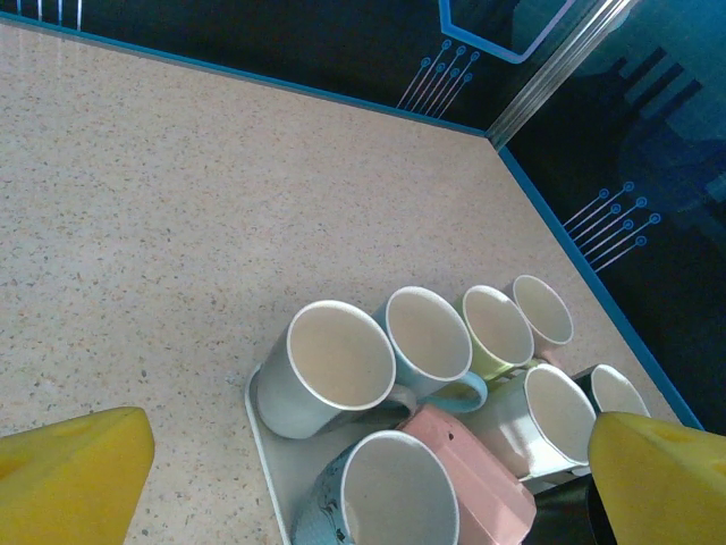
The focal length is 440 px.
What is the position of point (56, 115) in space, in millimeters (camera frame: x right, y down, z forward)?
(-294, -150, 419)

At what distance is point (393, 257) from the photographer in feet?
1.792

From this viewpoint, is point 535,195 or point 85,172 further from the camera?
point 535,195

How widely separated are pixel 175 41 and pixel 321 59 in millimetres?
212

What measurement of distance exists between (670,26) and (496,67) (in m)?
0.276

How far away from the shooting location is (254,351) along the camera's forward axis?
1.250 feet

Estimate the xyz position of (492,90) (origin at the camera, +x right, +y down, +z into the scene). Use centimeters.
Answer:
(25.7, -35.9, 86.9)

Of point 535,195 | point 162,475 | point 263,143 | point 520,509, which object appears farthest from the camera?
point 535,195

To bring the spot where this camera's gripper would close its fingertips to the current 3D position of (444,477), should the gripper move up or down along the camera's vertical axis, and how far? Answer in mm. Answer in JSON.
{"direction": "down", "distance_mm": 95}

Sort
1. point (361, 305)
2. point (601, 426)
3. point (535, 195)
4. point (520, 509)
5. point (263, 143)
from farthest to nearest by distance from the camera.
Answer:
1. point (535, 195)
2. point (263, 143)
3. point (361, 305)
4. point (520, 509)
5. point (601, 426)

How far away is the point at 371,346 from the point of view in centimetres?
32.3

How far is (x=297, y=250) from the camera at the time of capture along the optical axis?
47.4cm

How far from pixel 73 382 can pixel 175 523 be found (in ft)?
0.387

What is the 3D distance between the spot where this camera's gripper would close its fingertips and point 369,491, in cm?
23.6

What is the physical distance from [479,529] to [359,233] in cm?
33.9

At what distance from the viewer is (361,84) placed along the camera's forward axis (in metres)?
0.748

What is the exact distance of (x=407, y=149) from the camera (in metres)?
0.726

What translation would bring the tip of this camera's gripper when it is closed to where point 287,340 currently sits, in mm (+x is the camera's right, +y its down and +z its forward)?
(-49, 9, 186)

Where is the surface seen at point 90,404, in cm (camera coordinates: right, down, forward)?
(-18.5, 9.0, 29.7)

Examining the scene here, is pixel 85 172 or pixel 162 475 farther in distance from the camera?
pixel 85 172

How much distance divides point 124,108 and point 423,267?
15.18 inches

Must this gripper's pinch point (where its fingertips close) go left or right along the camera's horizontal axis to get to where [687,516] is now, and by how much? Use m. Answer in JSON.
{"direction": "right", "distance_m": 0.048}

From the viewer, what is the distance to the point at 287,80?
0.689 metres

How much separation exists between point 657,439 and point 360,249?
45.6 centimetres

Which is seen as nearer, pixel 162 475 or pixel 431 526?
pixel 431 526

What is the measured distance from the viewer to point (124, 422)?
84 mm

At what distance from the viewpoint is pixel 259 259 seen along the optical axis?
0.441 metres
